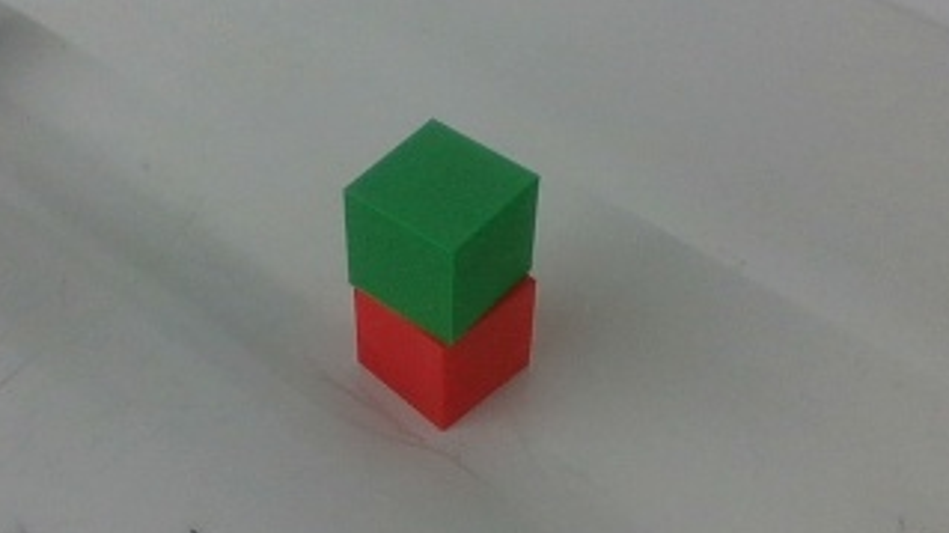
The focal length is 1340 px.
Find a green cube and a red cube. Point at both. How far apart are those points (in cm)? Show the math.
Green cube: at (441, 206), depth ≈ 46.1 cm
Red cube: at (435, 373), depth ≈ 50.7 cm
Difference across the image ≈ 6.1 cm
Depth difference = 50.7 - 46.1 = 4.6 cm
Straight-line distance = sqrt(difference across the image^2 + depth difference^2) = sqrt(6.1^2 + 4.6^2) = 7.6 cm
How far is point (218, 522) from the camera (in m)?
0.50
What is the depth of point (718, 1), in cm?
69.6
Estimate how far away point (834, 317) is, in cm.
56.6
